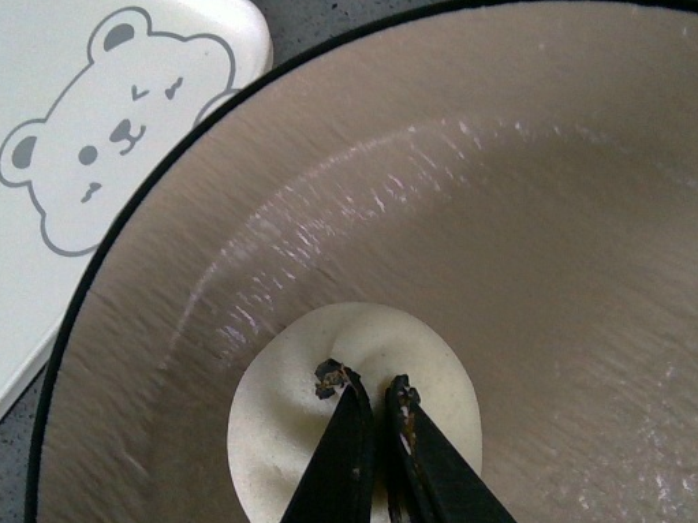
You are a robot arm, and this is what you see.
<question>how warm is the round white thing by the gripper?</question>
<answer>i can't tell its temperature from a photo.</answer>
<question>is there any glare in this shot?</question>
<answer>yes, there are bright shiny reflections on the brownish surface.</answer>
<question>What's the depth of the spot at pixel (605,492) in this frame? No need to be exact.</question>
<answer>122 millimeters</answer>
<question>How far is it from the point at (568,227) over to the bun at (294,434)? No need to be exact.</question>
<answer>92 millimeters</answer>
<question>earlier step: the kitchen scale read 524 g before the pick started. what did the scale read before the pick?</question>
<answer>it read 524 g</answer>
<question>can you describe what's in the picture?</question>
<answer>a dark two-fingered gripper is at a round, pale bun-like object in a big brownish dish with a black rim, next to a white board or tray with a grey bear drawing on a speckled grey surface.</answer>
